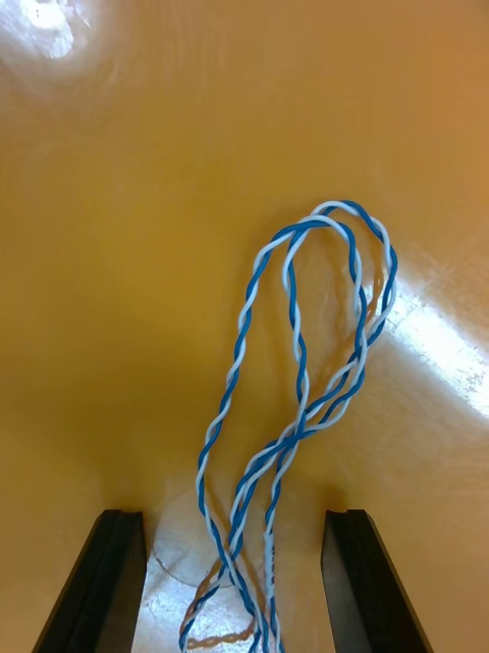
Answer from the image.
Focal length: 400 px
In camera coordinates, point [161, 611] has a depth of 10.9 centimetres.
The z-distance from the camera to point [315, 222] is 8.2 centimetres.
Point [259, 186] has a depth from the camera of 8.5 centimetres.
The distance between the lens and point [467, 101] is 8.4 centimetres.
